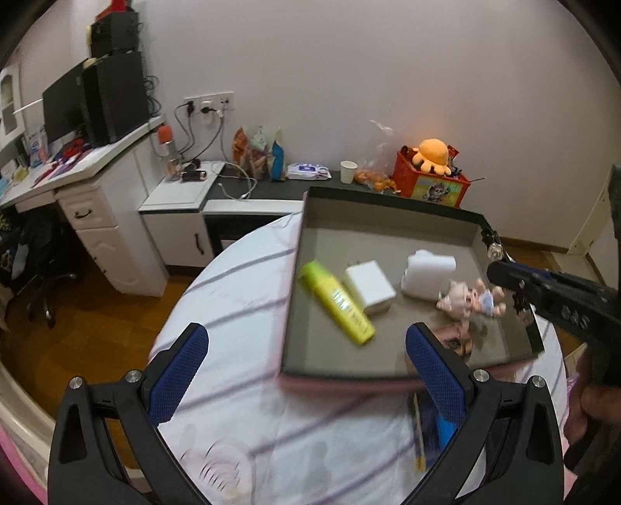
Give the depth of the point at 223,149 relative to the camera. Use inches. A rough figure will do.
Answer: 41 inches
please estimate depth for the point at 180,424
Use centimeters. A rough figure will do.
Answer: 15 centimeters
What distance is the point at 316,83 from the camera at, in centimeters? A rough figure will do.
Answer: 82 centimeters
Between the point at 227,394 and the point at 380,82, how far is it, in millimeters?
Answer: 1134 millimeters
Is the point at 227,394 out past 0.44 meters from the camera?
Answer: no
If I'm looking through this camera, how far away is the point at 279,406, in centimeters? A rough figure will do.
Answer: 18 centimeters
